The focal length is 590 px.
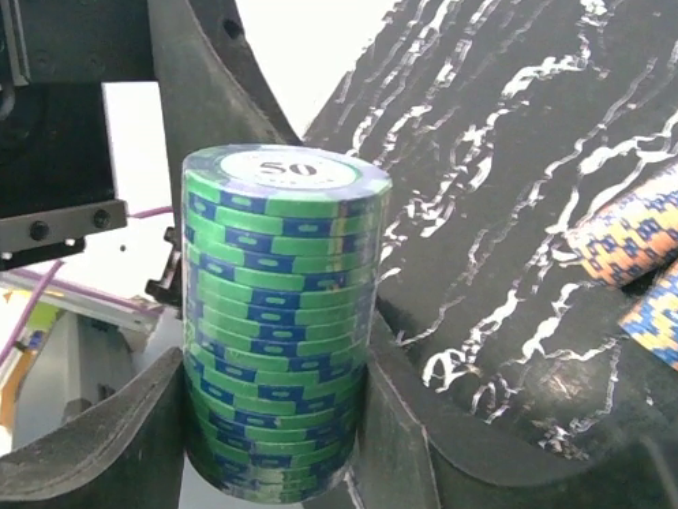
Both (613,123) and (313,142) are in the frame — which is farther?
(313,142)

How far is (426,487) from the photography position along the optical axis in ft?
0.257

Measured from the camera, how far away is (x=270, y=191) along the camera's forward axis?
9.9cm

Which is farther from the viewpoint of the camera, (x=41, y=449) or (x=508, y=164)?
(x=508, y=164)

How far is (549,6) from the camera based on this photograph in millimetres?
473

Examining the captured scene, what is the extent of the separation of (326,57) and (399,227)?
30.9cm

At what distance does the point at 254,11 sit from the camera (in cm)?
70.2

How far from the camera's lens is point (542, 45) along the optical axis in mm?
462

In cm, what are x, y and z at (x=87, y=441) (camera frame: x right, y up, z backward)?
(-3.6, -2.7, -8.1)

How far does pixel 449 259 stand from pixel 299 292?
359 mm

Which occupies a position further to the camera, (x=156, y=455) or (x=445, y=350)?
(x=445, y=350)

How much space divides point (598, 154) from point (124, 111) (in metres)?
0.546

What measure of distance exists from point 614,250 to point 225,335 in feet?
0.870

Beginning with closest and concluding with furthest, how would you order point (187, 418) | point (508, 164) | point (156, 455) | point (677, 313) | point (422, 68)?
point (156, 455) < point (187, 418) < point (677, 313) < point (508, 164) < point (422, 68)

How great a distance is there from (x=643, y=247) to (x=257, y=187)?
0.883ft

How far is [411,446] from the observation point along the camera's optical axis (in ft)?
0.286

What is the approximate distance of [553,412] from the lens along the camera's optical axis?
347 millimetres

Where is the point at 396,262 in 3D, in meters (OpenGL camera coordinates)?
(0.046, -0.007, -0.496)

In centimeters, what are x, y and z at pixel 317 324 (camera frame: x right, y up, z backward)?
(-0.4, -1.3, -10.8)

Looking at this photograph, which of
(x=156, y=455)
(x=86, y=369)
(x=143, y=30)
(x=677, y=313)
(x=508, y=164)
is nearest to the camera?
(x=156, y=455)

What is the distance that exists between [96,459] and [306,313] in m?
0.045

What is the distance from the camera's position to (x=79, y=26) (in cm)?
15.7

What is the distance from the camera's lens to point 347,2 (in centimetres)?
73.2
